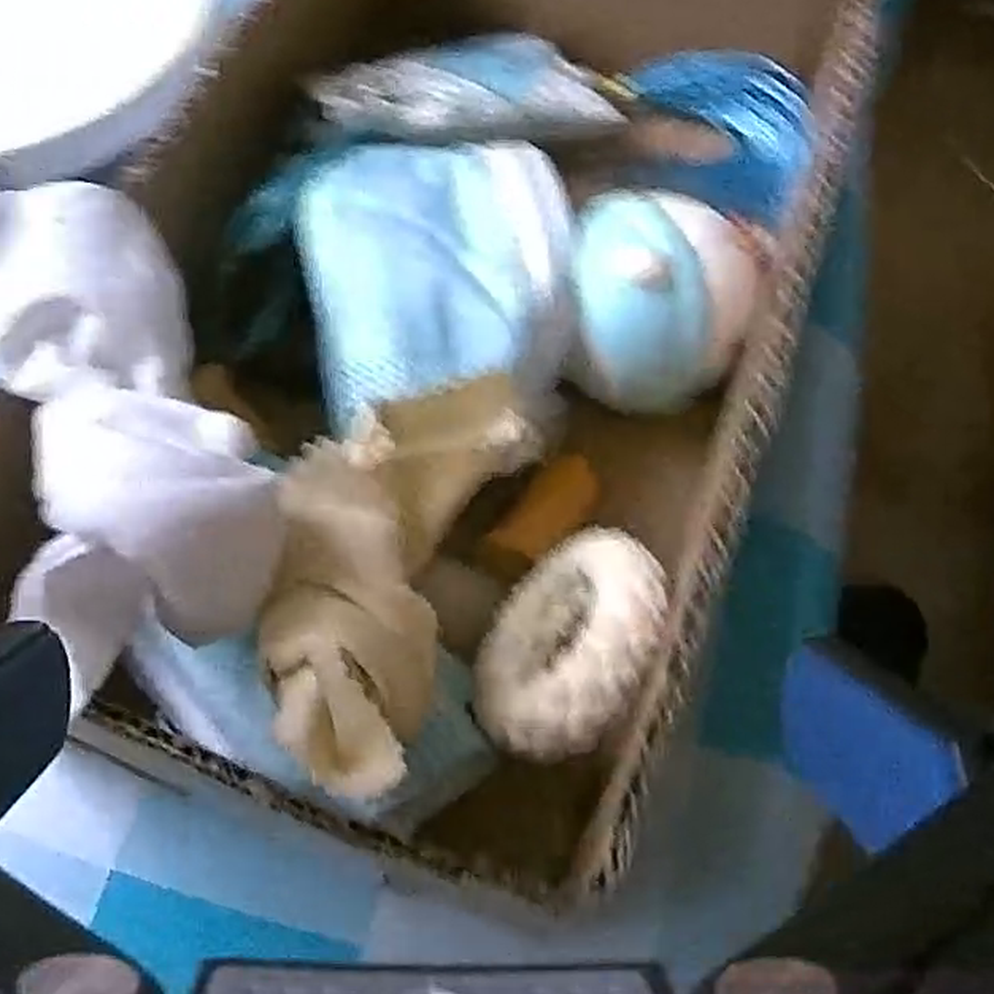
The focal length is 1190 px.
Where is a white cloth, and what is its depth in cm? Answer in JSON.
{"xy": [105, 378], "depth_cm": 19.7}
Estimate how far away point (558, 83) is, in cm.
28.2
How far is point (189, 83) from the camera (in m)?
0.250
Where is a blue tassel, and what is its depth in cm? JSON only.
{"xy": [718, 108], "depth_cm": 29.9}
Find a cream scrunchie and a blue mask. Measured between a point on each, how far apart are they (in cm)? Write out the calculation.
Cream scrunchie: pixel (575, 624), depth: about 21.3 cm
Blue mask: pixel (423, 267), depth: about 23.3 cm
Gap in the image plane: about 7.3 cm
Depth gap = 23.3 - 21.3 = 2.0 cm
Total distance = sqrt(gap in the image plane^2 + depth gap^2) = sqrt(7.3^2 + 2.0^2) = 7.6 cm
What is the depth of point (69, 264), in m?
0.199
